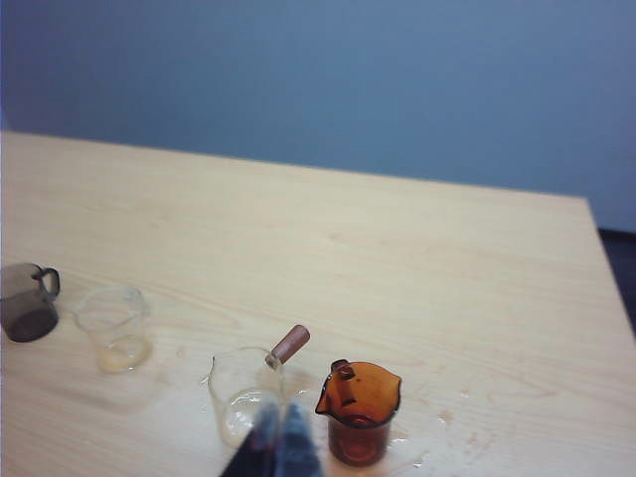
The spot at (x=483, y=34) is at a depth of eighty-two centimetres.
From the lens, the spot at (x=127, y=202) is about sixty-nine centimetres away.
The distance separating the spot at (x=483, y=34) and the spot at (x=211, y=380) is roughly seventy-five centimetres.
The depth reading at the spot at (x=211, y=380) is forty-two centimetres.
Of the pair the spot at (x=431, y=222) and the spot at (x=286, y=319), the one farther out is the spot at (x=431, y=222).
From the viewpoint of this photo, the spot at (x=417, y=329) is forty-seven centimetres away.
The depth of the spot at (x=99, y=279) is fifty-four centimetres.
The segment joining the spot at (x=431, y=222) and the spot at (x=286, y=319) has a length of twenty-seven centimetres.
